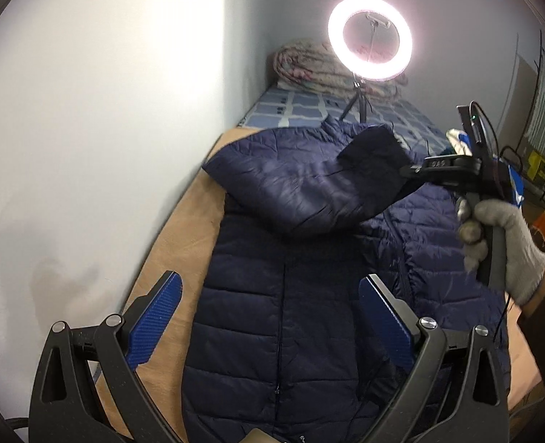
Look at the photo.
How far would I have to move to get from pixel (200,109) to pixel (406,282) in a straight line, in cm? Roughly 51.5 centimetres.
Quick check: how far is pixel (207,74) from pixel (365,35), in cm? Best guess: 43.8 centimetres.
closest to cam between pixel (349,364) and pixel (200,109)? That would be pixel (349,364).
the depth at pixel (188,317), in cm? That's 24.6 centimetres.
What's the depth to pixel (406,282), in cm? Maybe 27.5 centimetres.
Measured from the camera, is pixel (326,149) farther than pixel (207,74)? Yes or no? Yes
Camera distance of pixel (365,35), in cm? Its depth is about 40.5 centimetres.
